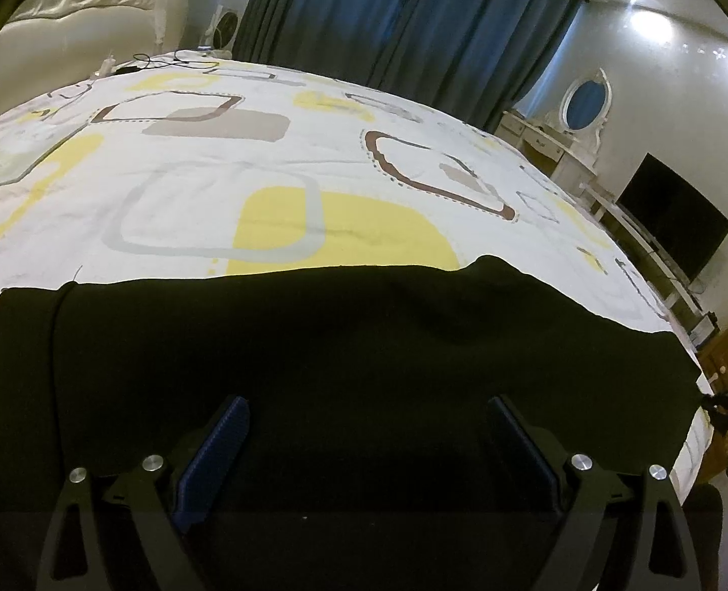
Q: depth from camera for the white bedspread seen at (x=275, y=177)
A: Approximately 26.8 cm.
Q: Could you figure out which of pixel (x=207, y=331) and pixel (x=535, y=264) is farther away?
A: Pixel (x=535, y=264) is more distant.
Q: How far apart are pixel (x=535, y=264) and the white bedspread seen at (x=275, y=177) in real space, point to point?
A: Roughly 31.3 cm.
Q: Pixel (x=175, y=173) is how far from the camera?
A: Roughly 22.6 cm.
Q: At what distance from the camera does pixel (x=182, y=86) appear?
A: Its depth is about 49.2 cm.
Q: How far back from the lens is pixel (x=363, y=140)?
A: Depth: 45.3 cm.
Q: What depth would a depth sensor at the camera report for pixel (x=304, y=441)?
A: 11.2 cm.
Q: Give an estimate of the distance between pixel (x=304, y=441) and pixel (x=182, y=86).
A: They're about 76.5 cm apart.
